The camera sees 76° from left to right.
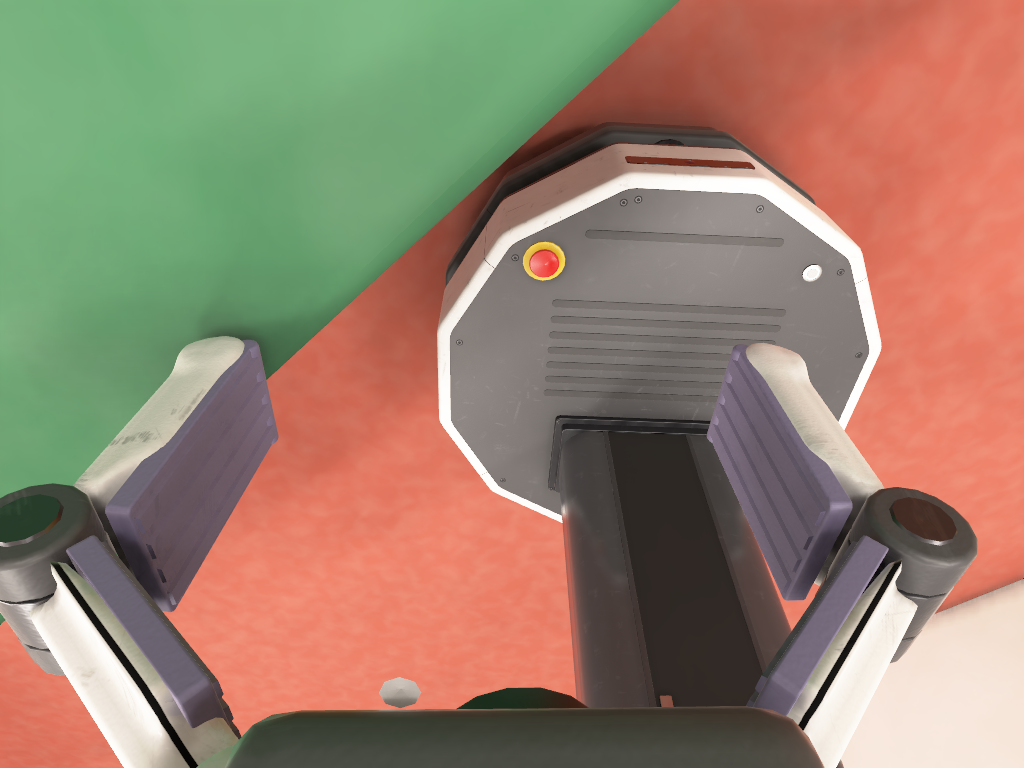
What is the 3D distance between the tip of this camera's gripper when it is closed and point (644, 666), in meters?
0.540

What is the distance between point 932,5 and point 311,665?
5.985ft

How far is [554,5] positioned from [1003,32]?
103.2 centimetres

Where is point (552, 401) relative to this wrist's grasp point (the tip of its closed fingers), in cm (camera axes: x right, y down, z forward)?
(5.7, 2.3, 71.7)

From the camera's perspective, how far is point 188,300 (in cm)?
12.0

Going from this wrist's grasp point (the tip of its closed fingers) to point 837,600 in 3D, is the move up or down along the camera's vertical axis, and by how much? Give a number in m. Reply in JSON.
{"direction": "down", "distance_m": 0.027}

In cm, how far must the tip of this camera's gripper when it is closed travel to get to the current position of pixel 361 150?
5.3

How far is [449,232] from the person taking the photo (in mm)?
983

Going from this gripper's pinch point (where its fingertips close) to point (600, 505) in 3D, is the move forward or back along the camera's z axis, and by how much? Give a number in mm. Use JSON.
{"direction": "forward", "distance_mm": 618}

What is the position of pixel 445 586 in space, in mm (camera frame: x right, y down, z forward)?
(-153, 466, 1500)

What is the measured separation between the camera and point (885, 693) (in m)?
1.530

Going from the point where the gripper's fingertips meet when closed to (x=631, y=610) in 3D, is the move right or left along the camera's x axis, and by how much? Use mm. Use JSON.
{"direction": "right", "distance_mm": 122}

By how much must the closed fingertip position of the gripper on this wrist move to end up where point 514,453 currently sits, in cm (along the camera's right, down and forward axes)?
(0.8, 9.7, 77.1)

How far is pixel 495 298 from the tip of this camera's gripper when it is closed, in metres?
0.634

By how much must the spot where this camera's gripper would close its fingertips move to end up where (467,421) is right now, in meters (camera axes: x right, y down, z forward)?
(-0.055, 0.050, 0.737)

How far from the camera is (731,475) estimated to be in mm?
131

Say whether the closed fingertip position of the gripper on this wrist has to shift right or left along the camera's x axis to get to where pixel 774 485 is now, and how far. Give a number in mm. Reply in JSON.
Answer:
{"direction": "right", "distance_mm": 50}

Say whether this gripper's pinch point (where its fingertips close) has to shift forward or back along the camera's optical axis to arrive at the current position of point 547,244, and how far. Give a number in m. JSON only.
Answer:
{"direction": "forward", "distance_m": 0.584}

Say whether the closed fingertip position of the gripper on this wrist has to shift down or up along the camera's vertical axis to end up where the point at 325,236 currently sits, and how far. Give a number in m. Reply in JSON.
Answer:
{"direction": "up", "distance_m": 0.026}

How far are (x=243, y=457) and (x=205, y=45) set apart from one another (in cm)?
6.8
